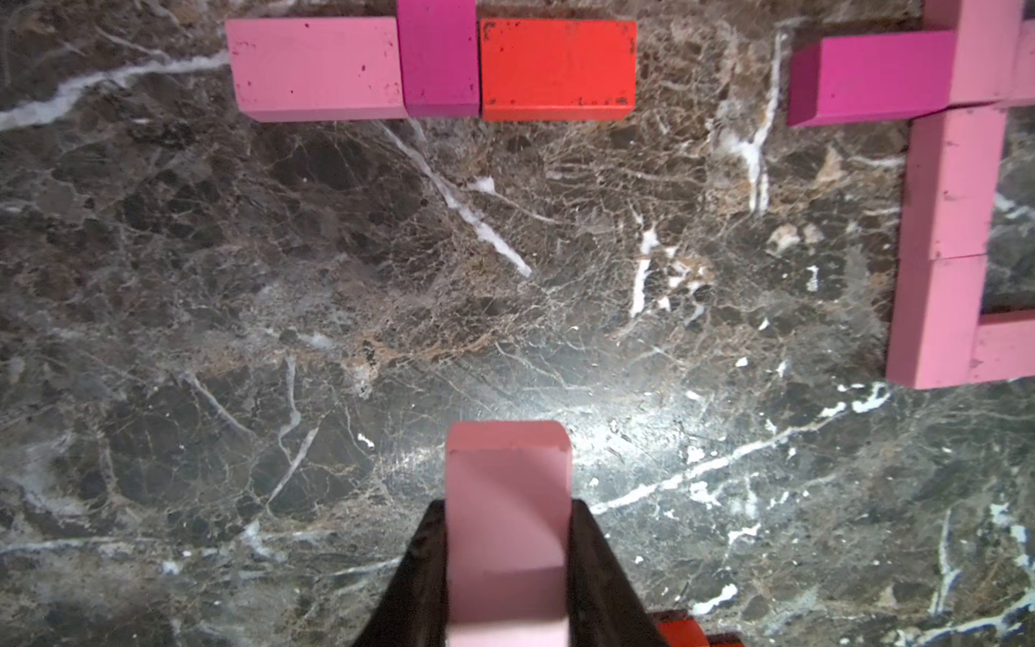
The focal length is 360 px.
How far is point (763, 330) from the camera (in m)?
0.182
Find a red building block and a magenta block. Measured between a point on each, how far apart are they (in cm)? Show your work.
Red building block: pixel (558, 68), depth ≈ 14.1 cm
Magenta block: pixel (436, 23), depth ≈ 13.6 cm
Gap across the image ≈ 4.8 cm
Depth gap = 14.1 - 13.6 = 0.5 cm
Straight-line distance = √(gap across the image² + depth gap²) = √(4.8² + 0.5²) = 4.8 cm
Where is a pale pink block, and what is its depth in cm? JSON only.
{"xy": [936, 315], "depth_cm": 17.1}
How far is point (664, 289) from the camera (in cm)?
17.4
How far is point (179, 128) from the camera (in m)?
0.145
